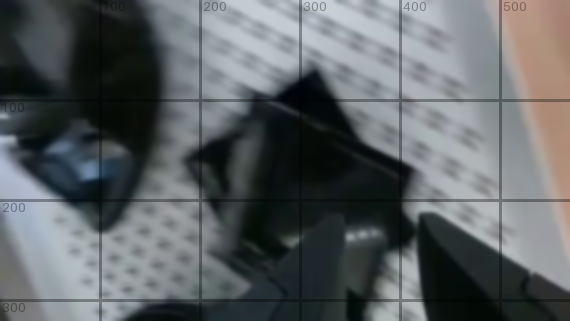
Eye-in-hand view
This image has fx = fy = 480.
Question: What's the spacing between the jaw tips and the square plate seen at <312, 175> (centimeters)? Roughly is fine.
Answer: 5

